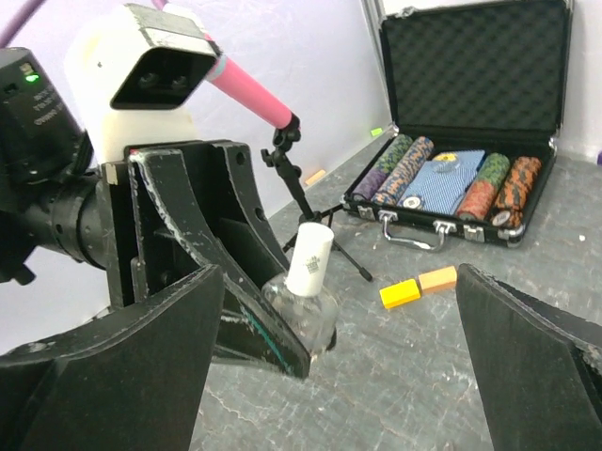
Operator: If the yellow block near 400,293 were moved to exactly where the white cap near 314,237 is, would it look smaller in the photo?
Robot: No.
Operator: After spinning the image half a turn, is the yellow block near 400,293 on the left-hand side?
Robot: Yes.
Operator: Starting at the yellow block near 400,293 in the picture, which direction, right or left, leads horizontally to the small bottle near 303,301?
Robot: Left.
